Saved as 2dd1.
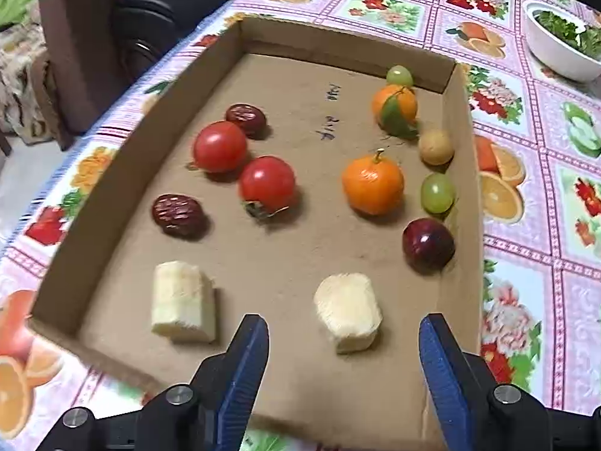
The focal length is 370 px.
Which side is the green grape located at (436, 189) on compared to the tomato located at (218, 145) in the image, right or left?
right

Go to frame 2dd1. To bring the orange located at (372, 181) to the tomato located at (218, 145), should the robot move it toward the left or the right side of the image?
left

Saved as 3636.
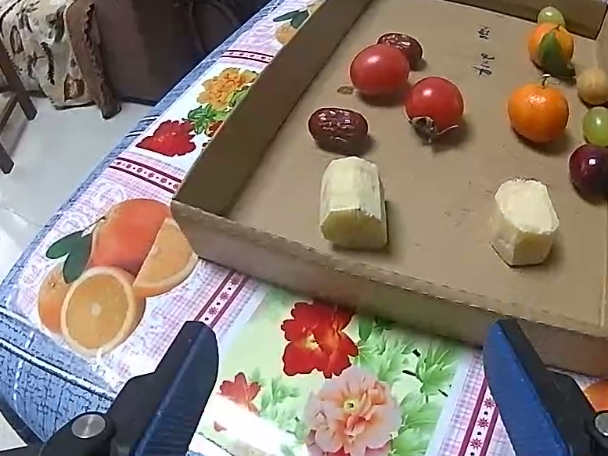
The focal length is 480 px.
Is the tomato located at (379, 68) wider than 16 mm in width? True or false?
true

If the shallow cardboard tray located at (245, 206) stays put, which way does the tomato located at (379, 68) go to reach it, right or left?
left

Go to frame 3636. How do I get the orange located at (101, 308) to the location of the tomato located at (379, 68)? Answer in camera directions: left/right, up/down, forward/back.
134 mm right, 127 mm up, 70 mm forward

